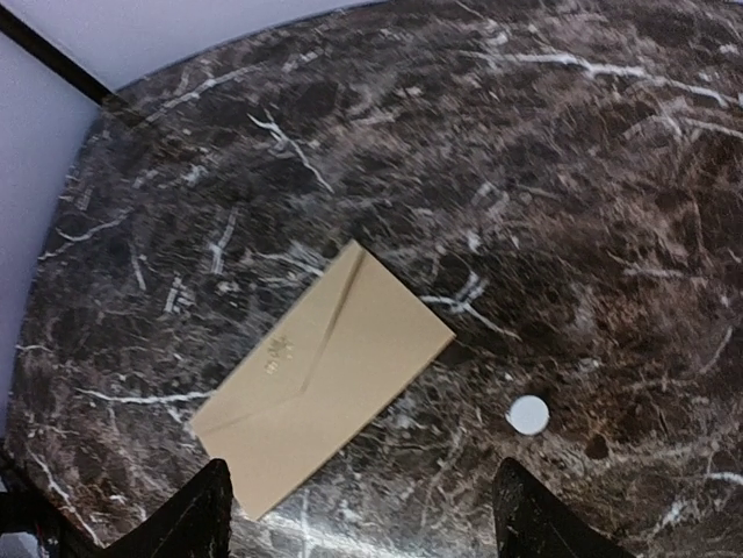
Going left to right through the image, is the envelope the first of the envelope and the white cap at (x=527, y=415) you would count?
Yes.

Someone behind the camera is looking at the envelope. Which way should they turn their head to see the white cap at (x=527, y=415), left or right?
Right.

